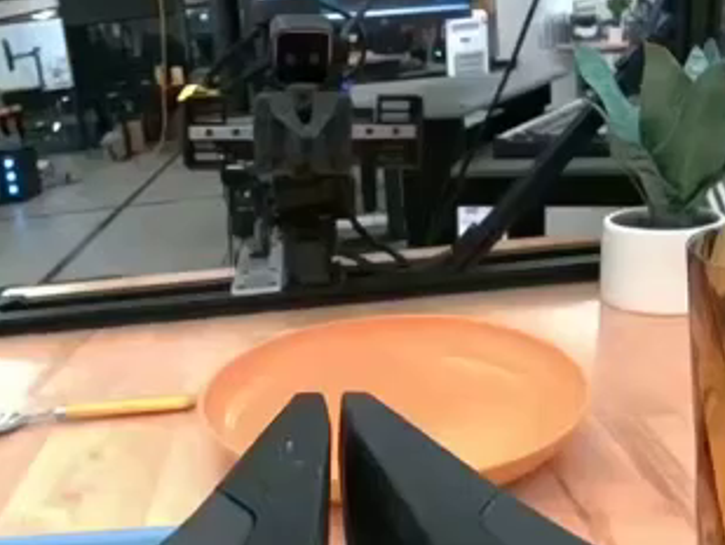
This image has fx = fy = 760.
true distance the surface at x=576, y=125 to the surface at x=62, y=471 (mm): 548
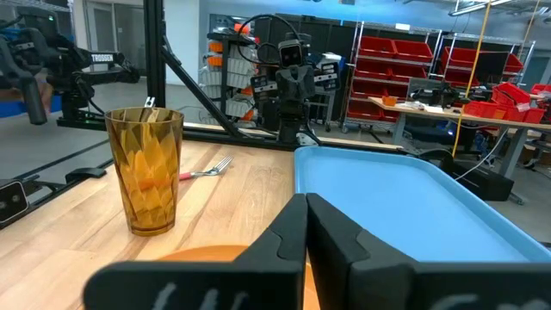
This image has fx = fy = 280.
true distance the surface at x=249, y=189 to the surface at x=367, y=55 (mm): 3857
